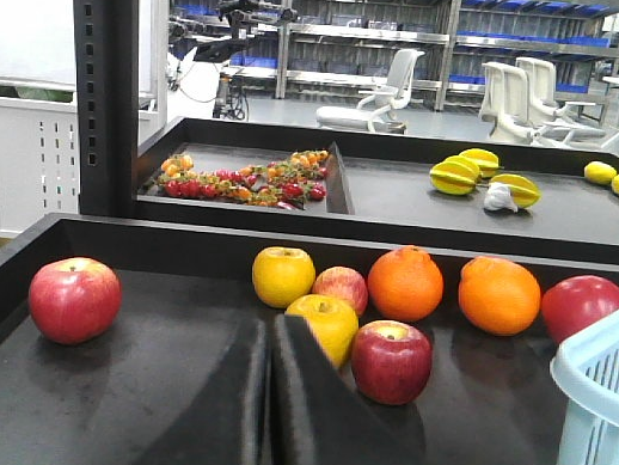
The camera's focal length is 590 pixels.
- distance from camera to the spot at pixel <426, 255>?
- Roughly 76.1 centimeters.
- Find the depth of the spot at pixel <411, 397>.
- Roughly 59.5 centimeters.
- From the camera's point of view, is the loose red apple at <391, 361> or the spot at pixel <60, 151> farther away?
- The spot at pixel <60, 151>.
